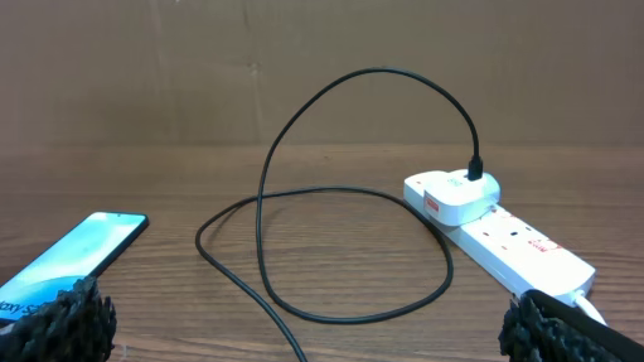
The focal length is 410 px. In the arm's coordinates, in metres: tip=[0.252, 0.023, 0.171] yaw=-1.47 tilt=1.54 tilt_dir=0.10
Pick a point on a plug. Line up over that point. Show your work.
Plug: at (455, 193)
Where the gripper would land: below the image
Offset right in the image ~ 0.120 m
Offset up in the image ~ 0.258 m
Image right, in the arm's axes = (cos(yaw), sin(yaw)) = (cos(-1.47), sin(-1.47)) = (0.101, -0.995)
Image up, in the arm's axes = (-sin(yaw), cos(yaw)) = (0.995, 0.101)
Move = offset right * image right + offset up * image up = 0.120 * (0.101, -0.995) + 0.258 * (0.995, 0.101) = (0.269, -0.093) m
New position = tip + move = (0.252, 0.023) + (0.269, -0.093) = (0.521, -0.070) m
Distance to move = sqrt(0.269**2 + (-0.093)**2) = 0.285 m
Lined up already (within 0.02 m)? 0.285 >= 0.02, so no
